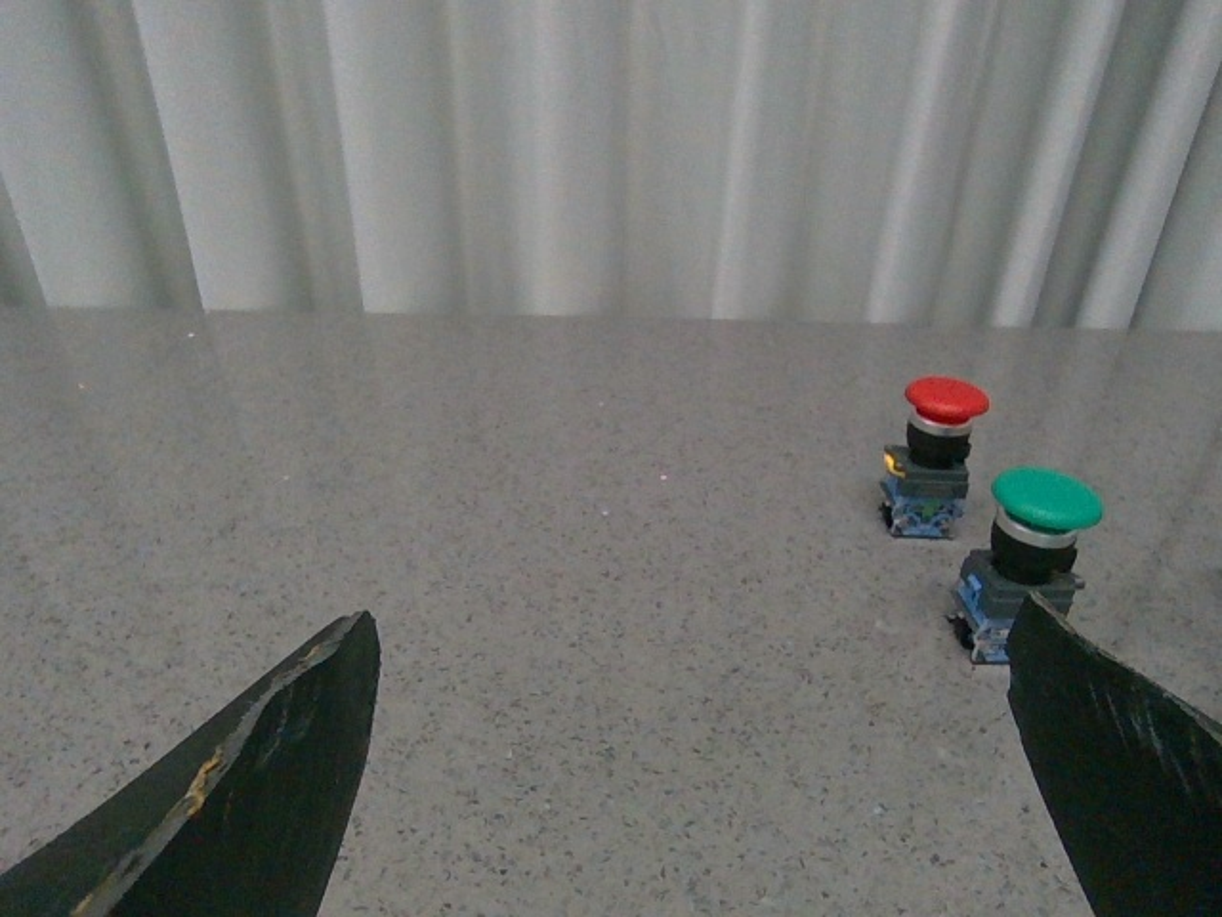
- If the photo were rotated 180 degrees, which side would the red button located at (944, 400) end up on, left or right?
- left
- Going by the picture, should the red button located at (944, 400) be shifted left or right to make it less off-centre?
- left
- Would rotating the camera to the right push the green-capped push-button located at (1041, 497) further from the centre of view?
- no
